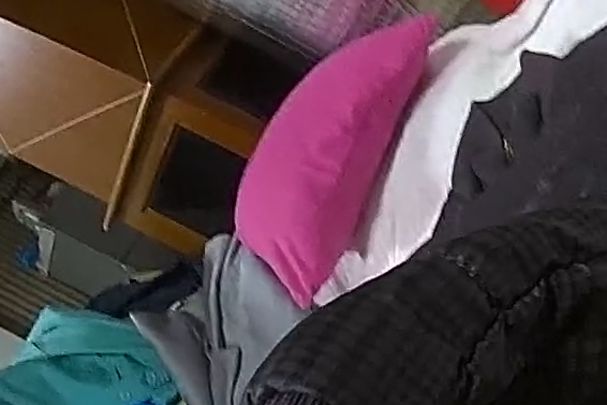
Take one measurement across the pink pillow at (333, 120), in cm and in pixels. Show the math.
Real size ~ 33.6 cm
Opposite edges: (270, 268), (372, 32)
Size in pixels = sqrt((372 - 270)**2 + (268 - 32)**2) = 257 px
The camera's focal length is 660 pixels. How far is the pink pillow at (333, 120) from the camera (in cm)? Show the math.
Depth = focal length * real size / size in pixels = 660 * 33.6 / 257 = 86.3 cm
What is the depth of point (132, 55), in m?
1.206
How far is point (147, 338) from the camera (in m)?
1.128
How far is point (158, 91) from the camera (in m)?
1.179
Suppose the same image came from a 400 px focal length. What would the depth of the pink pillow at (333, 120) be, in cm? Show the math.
Depth = focal length * real size / size in pixels = 400 * 33.6 / 257 = 52.3 cm
